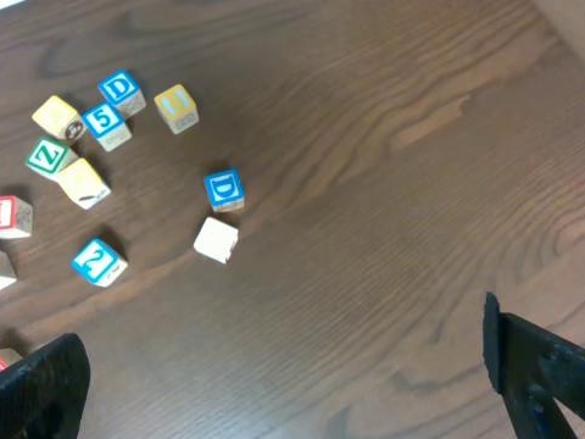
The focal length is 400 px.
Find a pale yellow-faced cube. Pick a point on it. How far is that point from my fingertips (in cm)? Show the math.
Where the fingertips would meet: at (277, 363), depth ≈ 9.5 cm
Pale yellow-faced cube: at (177, 109), depth ≈ 39.0 cm
Forward = object depth − fingertip depth = 39.0 − 9.5 = 29.5 cm
Right of the fingertips ≈ -9.9 cm
Down from the fingertips ≈ -14.2 cm
Straight-line distance = √(forward² + right² + down²) = √(29.5² + (-9.9)² + (-14.2)²) = 34.2 cm
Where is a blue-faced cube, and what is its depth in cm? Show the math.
Location: (99, 264)
Opposite edges: (83, 249), (115, 279)
Span in pixels = √((115 − 83)² + (279 − 249)²) = 44 px
True span ≈ 3.9 cm
Depth = focal length × true span / span in pixels = 400 × 3.9 / 44 = 35.5 cm
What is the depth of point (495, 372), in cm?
9.4
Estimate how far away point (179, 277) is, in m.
0.377
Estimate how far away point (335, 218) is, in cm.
40.4
